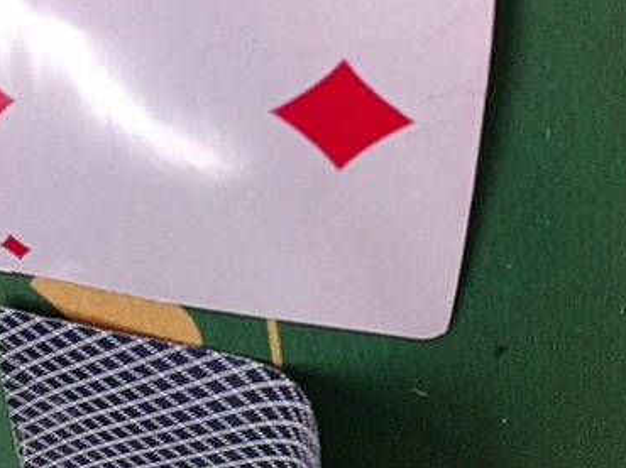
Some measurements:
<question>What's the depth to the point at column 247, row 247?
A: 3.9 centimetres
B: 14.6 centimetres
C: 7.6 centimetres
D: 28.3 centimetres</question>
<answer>C</answer>
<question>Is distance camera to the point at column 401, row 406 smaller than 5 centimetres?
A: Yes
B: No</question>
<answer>B</answer>
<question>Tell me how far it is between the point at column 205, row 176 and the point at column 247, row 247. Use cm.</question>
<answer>1.1 centimetres</answer>
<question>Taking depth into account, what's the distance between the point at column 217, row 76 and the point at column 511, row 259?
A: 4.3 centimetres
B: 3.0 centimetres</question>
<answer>A</answer>
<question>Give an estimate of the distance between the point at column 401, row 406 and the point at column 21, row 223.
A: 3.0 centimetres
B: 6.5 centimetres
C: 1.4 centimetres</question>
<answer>B</answer>
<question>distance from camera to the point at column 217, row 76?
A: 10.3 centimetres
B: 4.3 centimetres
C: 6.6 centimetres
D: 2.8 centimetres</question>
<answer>C</answer>
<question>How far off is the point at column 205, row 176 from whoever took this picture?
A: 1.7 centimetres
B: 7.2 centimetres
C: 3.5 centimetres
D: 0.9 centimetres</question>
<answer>B</answer>
